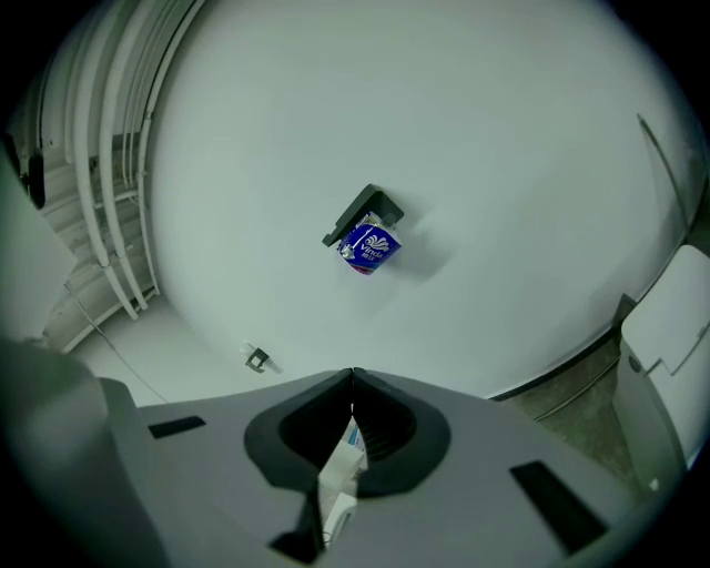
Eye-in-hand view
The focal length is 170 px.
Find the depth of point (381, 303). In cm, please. 52.7 cm
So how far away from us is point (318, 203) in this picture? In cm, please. 42.5 cm
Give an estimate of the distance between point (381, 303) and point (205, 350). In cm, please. 212.3 cm
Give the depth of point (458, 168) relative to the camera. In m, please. 0.288 m
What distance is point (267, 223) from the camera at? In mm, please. 502 mm
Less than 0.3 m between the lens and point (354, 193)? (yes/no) no
